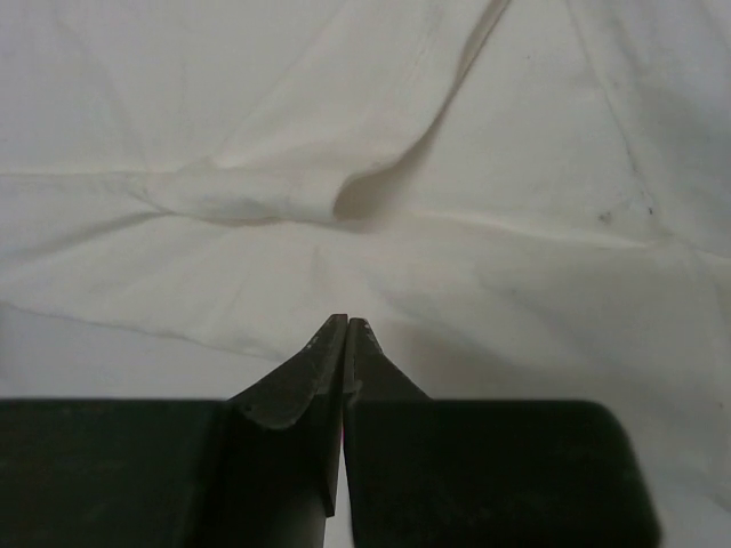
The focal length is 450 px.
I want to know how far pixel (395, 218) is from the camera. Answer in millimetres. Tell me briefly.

That's 180 millimetres.

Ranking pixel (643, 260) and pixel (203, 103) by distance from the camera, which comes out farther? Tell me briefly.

My answer is pixel (203, 103).

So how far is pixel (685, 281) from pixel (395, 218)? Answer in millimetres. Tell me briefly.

Straight line: 102 millimetres.

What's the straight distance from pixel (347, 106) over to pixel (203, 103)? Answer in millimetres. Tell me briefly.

About 79 millimetres, straight-line.

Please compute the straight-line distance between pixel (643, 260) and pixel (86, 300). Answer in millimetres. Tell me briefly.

306 millimetres or so.

